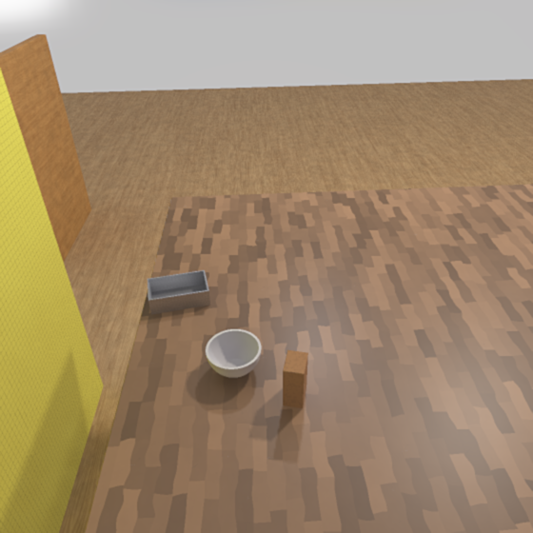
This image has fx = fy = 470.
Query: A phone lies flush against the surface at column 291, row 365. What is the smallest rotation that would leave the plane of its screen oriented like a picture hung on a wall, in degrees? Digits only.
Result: 90
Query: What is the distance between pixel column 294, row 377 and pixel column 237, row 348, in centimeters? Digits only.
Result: 14.6
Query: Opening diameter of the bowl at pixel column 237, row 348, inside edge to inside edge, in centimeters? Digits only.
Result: 7.8
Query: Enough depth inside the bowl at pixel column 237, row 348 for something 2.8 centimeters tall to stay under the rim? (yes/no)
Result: yes
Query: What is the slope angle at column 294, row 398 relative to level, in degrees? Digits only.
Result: 90
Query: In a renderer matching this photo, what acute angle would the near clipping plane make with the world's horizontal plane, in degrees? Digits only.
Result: 55
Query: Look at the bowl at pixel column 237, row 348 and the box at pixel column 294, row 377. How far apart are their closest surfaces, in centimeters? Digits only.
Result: 4.6
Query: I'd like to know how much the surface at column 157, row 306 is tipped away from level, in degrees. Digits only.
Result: 90
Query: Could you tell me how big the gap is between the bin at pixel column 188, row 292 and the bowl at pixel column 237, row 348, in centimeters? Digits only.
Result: 12.2
